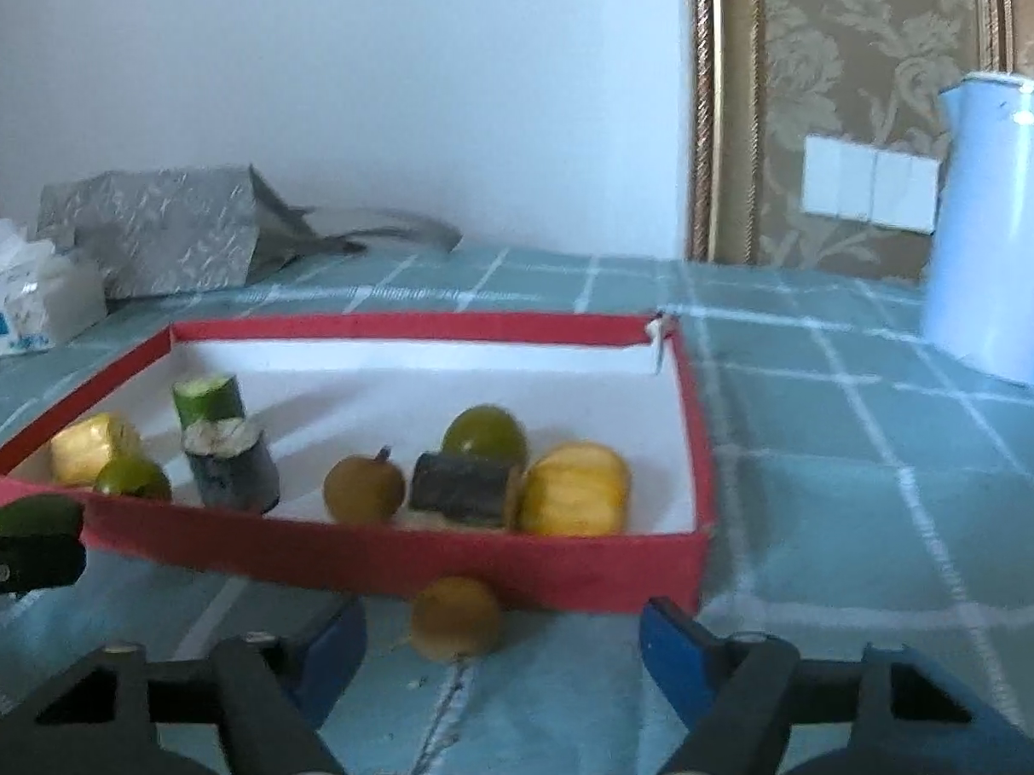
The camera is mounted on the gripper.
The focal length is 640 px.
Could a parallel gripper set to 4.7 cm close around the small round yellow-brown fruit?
yep
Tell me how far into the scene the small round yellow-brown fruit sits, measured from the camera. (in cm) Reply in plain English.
The camera sees the small round yellow-brown fruit at a depth of 17.5 cm.
